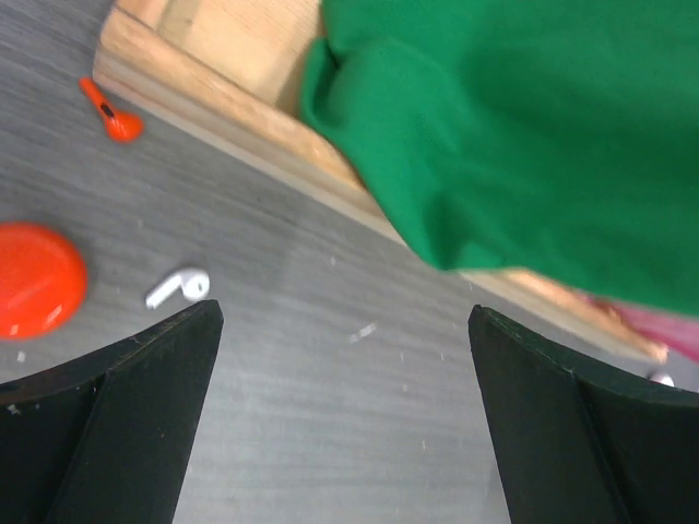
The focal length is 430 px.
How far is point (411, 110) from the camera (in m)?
0.236
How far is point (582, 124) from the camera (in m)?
0.213
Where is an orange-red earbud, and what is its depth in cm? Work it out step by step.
Location: (122, 126)
Opposite edges: (86, 96), (137, 137)
Apparent size = sqrt((137 - 86)^2 + (137 - 96)^2) = 65 px
Real size ≈ 3.0 cm
Distance from the camera = focal length * real size / apparent size = 430 * 3.0 / 65 = 19.8 cm
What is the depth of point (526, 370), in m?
0.103
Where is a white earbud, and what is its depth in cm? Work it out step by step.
Location: (192, 278)
Opposite edges: (151, 291), (209, 282)
Apparent size = sqrt((209 - 151)^2 + (291 - 282)^2) = 59 px
Real size ≈ 2.9 cm
Distance from the camera = focal length * real size / apparent size = 430 * 2.9 / 59 = 21.1 cm
